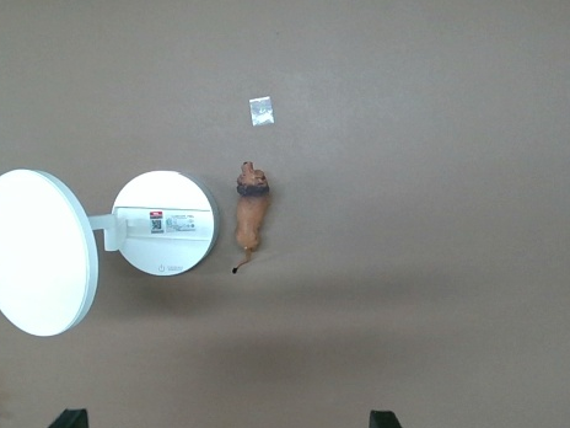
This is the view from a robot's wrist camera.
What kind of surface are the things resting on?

A plain grey-brown surface

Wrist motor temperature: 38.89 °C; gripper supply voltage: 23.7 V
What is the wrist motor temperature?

The wrist motor temperature is 38.89 °C.

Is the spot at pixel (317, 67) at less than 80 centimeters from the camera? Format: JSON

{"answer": true}

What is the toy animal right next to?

The round white base

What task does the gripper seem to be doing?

Possibly reaching for a tabletop object

